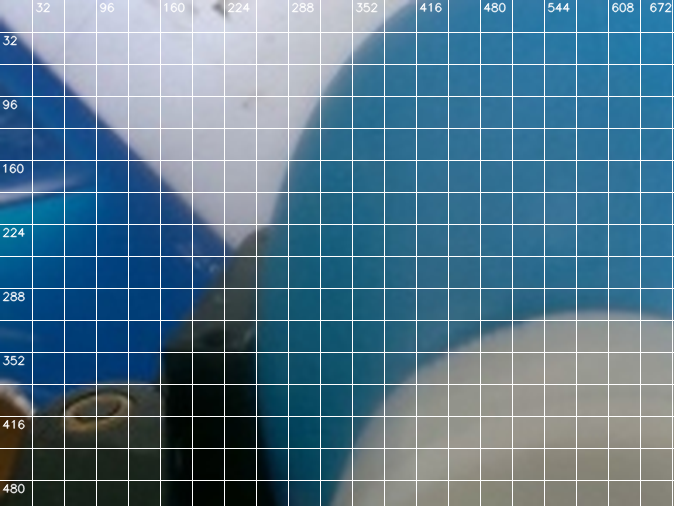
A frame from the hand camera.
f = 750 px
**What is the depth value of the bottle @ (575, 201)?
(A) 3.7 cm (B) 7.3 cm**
B

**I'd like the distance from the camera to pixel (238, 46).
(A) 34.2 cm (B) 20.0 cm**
A

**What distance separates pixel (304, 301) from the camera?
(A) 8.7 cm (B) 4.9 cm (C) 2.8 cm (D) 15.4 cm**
A

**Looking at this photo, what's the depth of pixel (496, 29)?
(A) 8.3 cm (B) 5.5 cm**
A

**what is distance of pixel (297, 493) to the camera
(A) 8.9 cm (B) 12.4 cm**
A

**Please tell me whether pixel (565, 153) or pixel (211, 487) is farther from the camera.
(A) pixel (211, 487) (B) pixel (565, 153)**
A

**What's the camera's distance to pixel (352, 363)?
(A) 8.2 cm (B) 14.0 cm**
A

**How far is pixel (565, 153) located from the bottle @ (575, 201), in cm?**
0.5 cm.

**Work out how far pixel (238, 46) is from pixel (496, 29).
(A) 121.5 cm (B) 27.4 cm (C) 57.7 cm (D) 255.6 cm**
B

